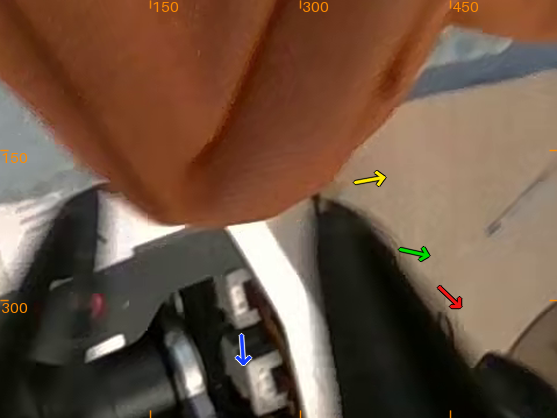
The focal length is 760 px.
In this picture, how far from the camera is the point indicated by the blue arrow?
0.718 meters
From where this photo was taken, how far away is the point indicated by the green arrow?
1.095 meters
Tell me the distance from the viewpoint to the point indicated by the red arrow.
1.147 meters
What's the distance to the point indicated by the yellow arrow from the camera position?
1.028 meters
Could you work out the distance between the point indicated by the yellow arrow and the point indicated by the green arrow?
0.143 meters
